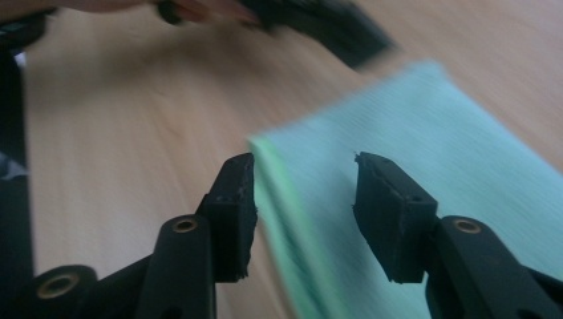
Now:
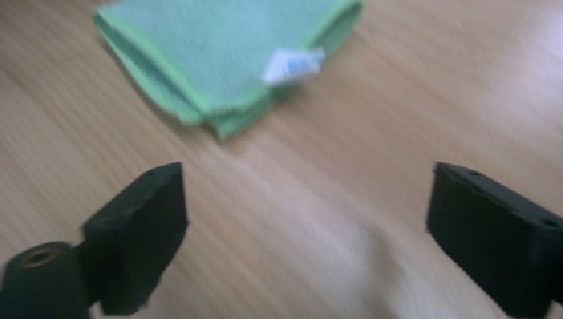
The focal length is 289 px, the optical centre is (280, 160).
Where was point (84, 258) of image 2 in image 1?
on the gripper
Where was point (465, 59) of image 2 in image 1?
out of view
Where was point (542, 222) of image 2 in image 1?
on the gripper
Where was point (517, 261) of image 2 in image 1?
on the gripper
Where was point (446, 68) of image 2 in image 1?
out of view
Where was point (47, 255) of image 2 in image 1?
on the gripper
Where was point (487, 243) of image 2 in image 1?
on the gripper
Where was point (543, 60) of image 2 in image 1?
out of view
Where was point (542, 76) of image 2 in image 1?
out of view
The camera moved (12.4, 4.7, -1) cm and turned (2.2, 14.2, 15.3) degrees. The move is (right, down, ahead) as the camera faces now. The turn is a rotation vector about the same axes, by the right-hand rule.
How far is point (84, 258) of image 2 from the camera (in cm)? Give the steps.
Match in image 1: it moves with the camera, so can't triangulate
Estimated depth ≈ 5.9 cm
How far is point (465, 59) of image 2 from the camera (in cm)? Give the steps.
Match in image 1: out of view, so can't triangulate
Estimated depth ≈ 17.6 cm
